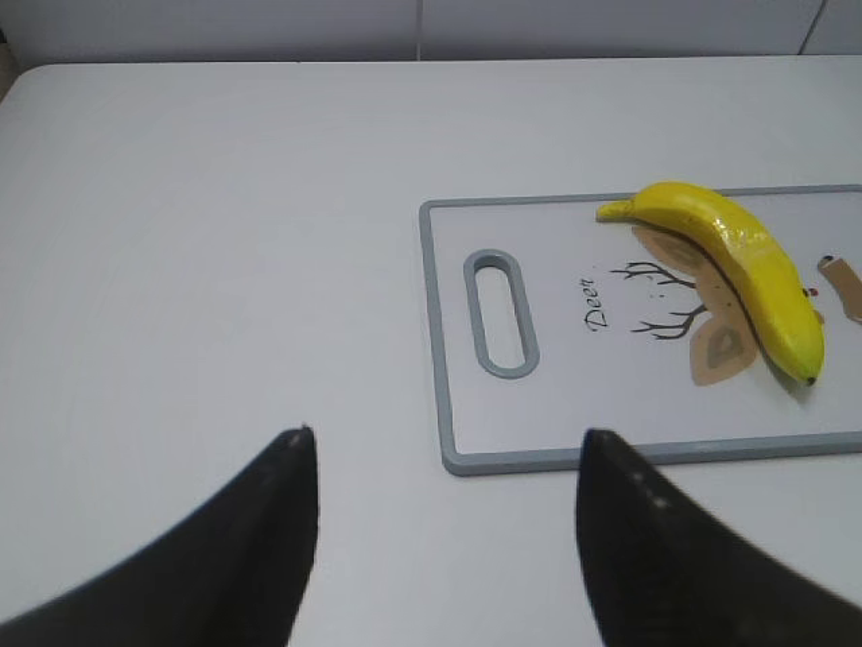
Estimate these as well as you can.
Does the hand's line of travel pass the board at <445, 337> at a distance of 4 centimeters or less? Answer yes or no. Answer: no
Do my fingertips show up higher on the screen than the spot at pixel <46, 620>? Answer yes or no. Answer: yes
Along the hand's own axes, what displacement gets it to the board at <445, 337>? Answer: right: 0.3 centimeters, down: 10.0 centimeters and forward: 29.7 centimeters
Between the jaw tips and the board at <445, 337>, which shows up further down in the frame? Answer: the jaw tips
